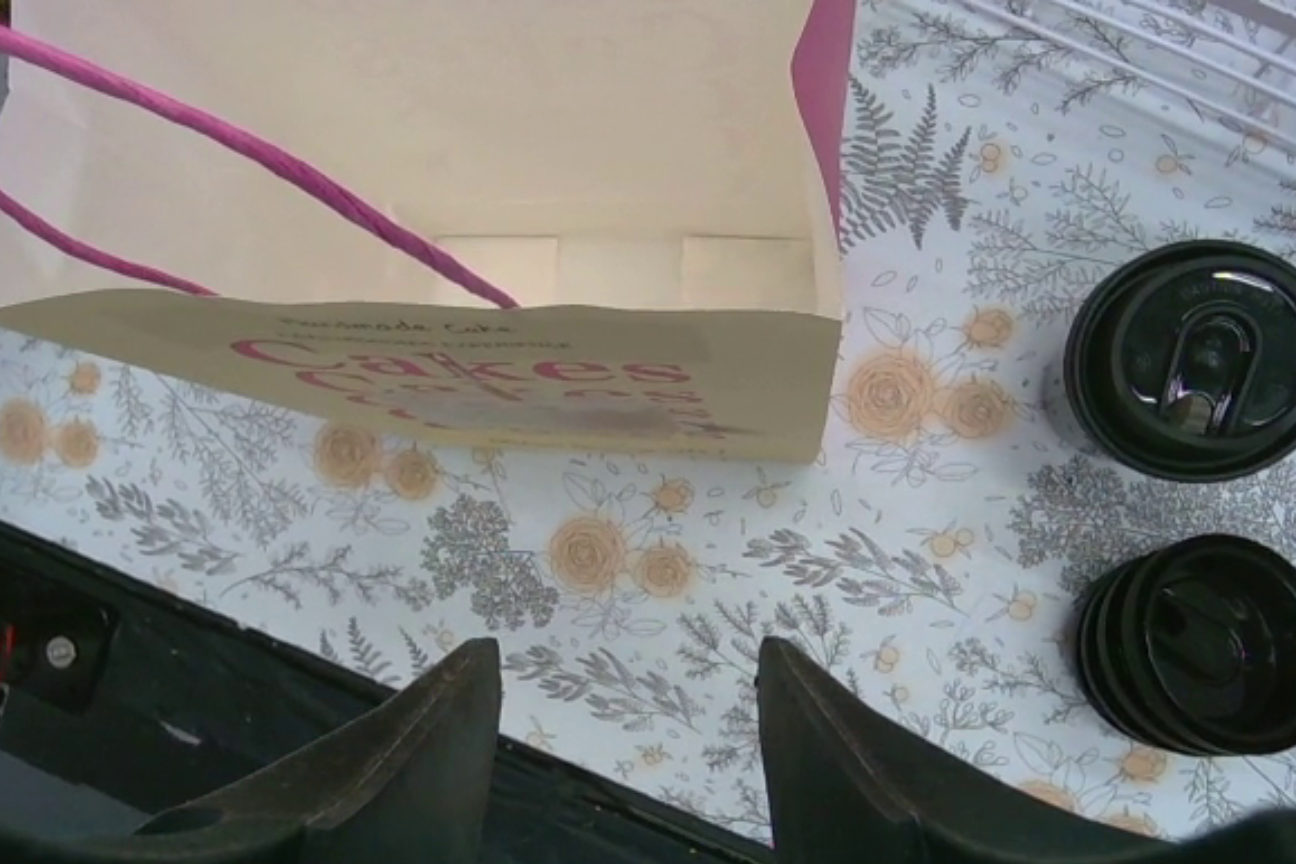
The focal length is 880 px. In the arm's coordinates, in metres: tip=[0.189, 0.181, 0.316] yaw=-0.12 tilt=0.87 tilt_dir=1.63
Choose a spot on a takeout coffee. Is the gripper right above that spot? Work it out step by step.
Takeout coffee: pixel (1203, 348)
Spot straight below the gripper: (753, 574)
Offset right in the image ≈ 0.167 m
Offset up in the image ≈ 0.089 m
Image right, in the arm's axes = (cos(yaw), sin(yaw)) = (cos(-0.12), sin(-0.12)) = (0.993, -0.120)
Image up, in the arm's axes = (-sin(yaw), cos(yaw)) = (0.120, 0.993)
Move = offset right × image right + offset up × image up = 0.167 × (0.993, -0.120) + 0.089 × (0.120, 0.993) = (0.177, 0.068) m
Goal = tip + move = (0.189, 0.181) + (0.177, 0.068) = (0.366, 0.249) m
Length of the move = √(0.177² + 0.068²) = 0.190 m
Lined up (within 0.02 m)? 0.190 ≥ 0.02, so no
